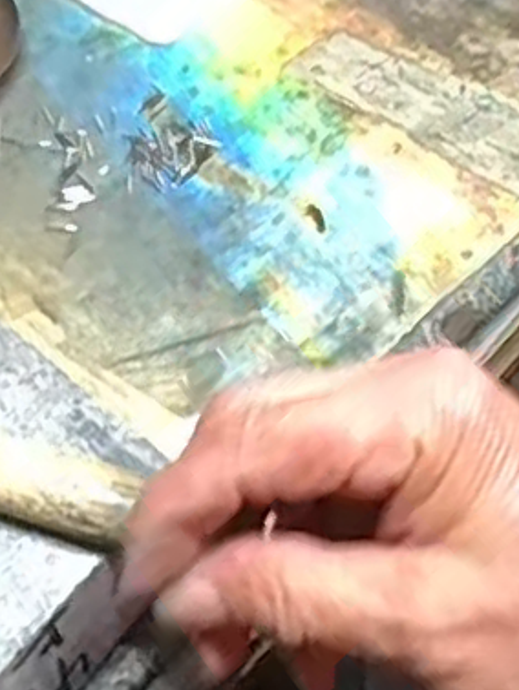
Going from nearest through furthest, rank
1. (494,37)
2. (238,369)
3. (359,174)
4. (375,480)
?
(375,480), (238,369), (359,174), (494,37)

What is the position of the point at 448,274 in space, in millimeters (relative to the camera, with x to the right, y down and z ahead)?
(79, -30, 435)

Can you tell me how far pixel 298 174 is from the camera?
466 millimetres

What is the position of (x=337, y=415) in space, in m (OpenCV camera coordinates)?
(0.015, 0.013, 0.206)

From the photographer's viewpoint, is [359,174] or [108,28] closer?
[359,174]

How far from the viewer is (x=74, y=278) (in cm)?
43.5

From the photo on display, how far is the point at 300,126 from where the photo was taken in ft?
1.58

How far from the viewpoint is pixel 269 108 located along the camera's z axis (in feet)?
1.60

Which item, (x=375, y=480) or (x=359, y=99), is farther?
(x=359, y=99)

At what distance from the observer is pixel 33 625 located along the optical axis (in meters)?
0.29

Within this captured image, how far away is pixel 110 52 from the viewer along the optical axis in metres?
0.52

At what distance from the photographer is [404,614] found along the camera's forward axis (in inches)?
8.04

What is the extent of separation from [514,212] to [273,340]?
4.95 inches

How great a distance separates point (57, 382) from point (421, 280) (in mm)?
169

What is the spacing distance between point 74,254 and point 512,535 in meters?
0.28

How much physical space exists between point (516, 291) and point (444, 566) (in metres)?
0.23

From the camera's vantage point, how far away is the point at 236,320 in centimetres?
42.2

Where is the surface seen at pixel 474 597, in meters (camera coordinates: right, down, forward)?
(0.040, 0.047, 0.201)

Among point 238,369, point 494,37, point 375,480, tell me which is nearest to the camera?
point 375,480

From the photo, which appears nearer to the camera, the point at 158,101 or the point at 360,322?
the point at 360,322

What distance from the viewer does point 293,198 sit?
0.46 meters

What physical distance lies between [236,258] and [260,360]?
5.4 cm

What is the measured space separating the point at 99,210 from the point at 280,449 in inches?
10.81
